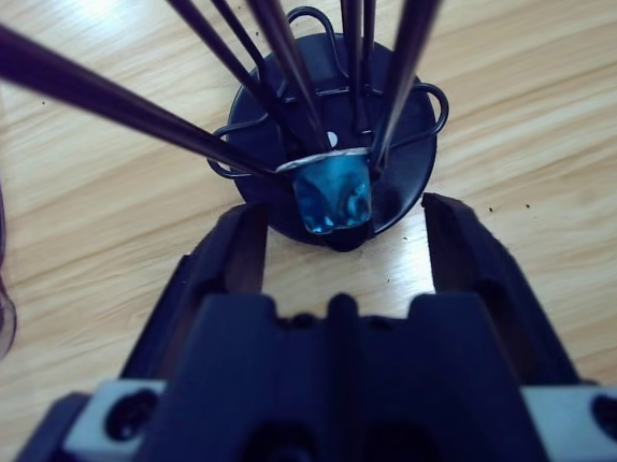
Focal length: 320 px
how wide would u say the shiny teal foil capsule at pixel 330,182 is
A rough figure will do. 3 centimetres
